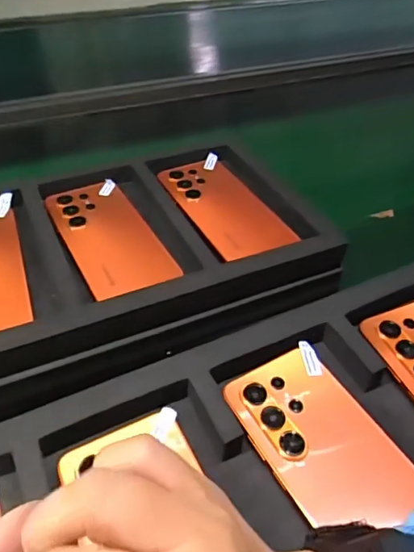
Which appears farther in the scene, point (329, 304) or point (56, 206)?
point (56, 206)

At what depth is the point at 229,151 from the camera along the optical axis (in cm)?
55.9

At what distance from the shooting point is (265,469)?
1.050 ft

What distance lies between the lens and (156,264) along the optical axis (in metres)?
0.433

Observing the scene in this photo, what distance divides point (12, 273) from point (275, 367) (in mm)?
231

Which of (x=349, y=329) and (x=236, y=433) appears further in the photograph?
(x=349, y=329)

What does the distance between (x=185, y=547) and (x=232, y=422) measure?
0.178 metres

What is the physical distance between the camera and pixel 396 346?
1.242ft

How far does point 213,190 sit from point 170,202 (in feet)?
0.180

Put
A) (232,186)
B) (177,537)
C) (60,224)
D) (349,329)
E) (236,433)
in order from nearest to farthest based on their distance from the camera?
(177,537), (236,433), (349,329), (60,224), (232,186)

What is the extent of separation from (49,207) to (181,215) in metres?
0.129

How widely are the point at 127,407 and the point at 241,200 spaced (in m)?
0.258

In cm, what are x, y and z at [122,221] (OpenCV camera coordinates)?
(-8.2, -5.3, 47.7)

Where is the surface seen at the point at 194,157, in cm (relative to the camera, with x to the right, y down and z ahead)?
(-1.5, -13.3, 55.2)

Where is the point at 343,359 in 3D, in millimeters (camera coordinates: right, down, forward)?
(100, 61, 375)

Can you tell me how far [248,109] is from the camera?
1630 mm

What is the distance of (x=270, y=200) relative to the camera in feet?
1.623

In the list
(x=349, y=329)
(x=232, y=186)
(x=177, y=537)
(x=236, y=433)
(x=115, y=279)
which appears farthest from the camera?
(x=232, y=186)

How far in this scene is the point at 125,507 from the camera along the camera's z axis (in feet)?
0.488

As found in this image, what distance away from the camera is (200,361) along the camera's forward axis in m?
0.346

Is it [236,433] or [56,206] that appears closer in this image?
[236,433]

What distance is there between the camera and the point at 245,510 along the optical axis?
306 mm

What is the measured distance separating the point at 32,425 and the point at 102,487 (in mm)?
177
